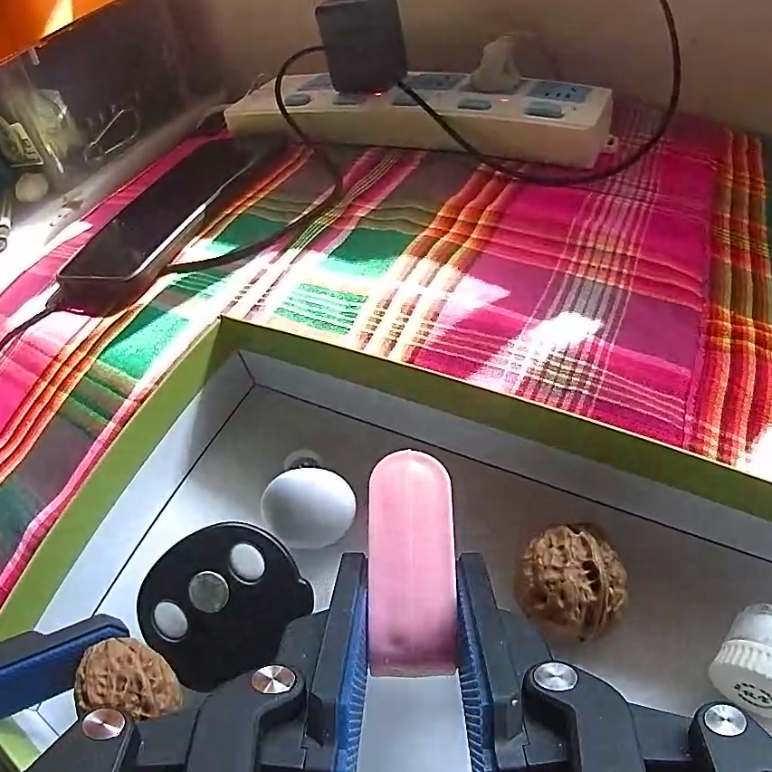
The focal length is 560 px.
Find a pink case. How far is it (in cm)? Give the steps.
Location: (411, 500)
Edges: (412, 451), (412, 675)
Apparent size = 675 - 451 = 224 px
Real size ≈ 4.8 cm
Distance from the camera = focal length * real size / apparent size = 560 * 4.8 / 224 = 12.0 cm
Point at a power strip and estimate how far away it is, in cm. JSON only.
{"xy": [542, 120], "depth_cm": 25.4}
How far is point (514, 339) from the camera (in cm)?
19.4
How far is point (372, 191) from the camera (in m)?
0.275
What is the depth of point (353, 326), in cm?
20.9
